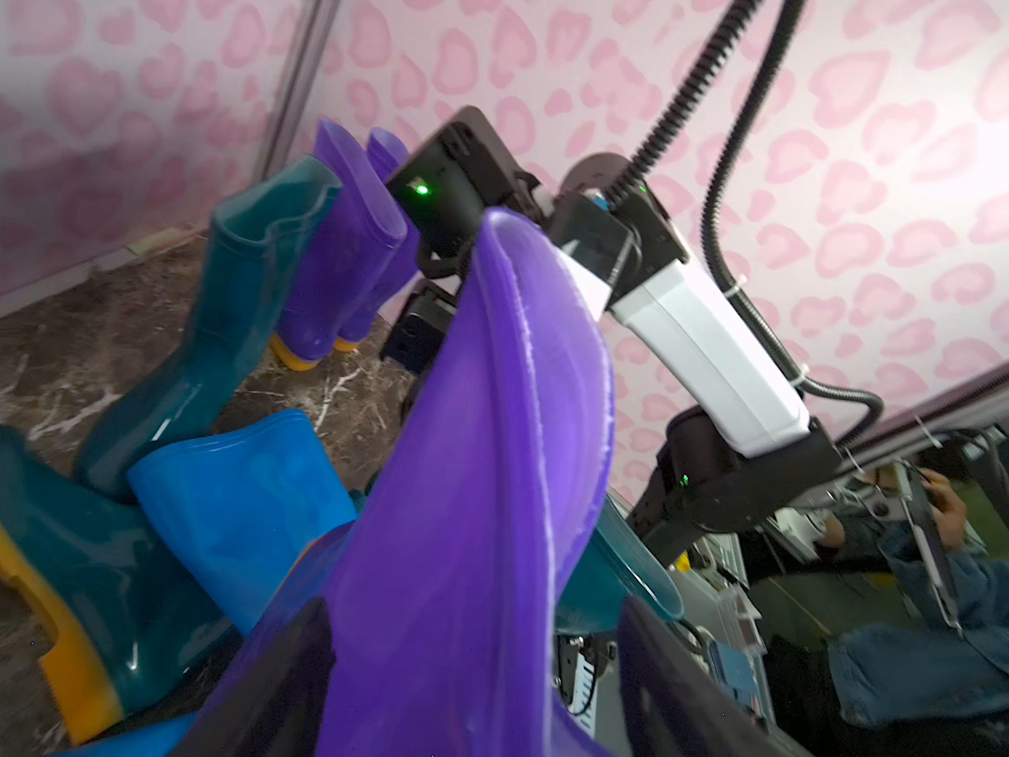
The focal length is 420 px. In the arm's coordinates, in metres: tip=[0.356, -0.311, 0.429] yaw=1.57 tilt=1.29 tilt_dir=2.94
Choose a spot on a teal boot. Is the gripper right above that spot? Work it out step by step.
Teal boot: pixel (265, 224)
Spot straight below the gripper: (181, 753)
Offset right in the picture ~ -0.100 m, ignoring height (the point only appears right of the landing spot because of the viewpoint)
Offset up in the picture ~ 0.293 m
Picture right, in the arm's axes = (cos(yaw), sin(yaw)) = (cos(1.57), sin(1.57)) = (0.001, 1.000)
Picture up, in the arm's axes = (-sin(yaw), cos(yaw)) = (-1.000, 0.001)
Move = offset right * picture right + offset up * picture up = -0.100 * (0.001, 1.000) + 0.293 * (-1.000, 0.001) = (-0.293, -0.100) m
Goal = tip + move = (0.356, -0.311) + (-0.293, -0.100) = (0.063, -0.411) m
Distance to move = sqrt((-0.293)**2 + (-0.100)**2) = 0.310 m
Lined up (within 0.02 m)? 0.310 >= 0.02, so no
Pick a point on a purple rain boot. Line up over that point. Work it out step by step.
Purple rain boot: pixel (357, 240)
Spot straight below the gripper: (181, 753)
Offset right in the picture ~ -0.026 m, ignoring height (the point only appears right of the landing spot because of the viewpoint)
Offset up in the picture ~ 0.380 m
Picture right, in the arm's axes = (cos(yaw), sin(yaw)) = (cos(1.57), sin(1.57)) = (0.001, 1.000)
Picture up, in the arm's axes = (-sin(yaw), cos(yaw)) = (-1.000, 0.001)
Move = offset right * picture right + offset up * picture up = -0.026 * (0.001, 1.000) + 0.380 * (-1.000, 0.001) = (-0.380, -0.026) m
Goal = tip + move = (0.356, -0.311) + (-0.380, -0.026) = (-0.024, -0.337) m
Distance to move = sqrt((-0.380)**2 + (-0.026)**2) = 0.381 m
Lined up before moving (within 0.02 m)? 0.381 >= 0.02, so no
